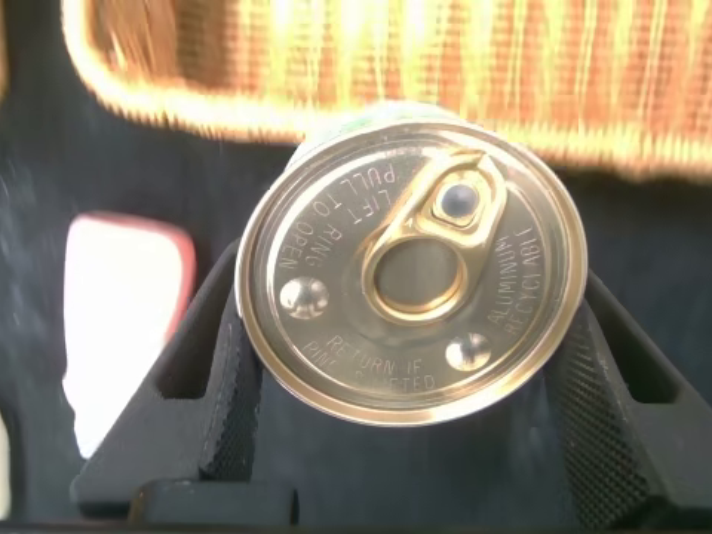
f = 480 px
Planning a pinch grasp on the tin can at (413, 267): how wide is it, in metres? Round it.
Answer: 0.07
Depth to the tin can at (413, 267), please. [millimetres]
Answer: 96
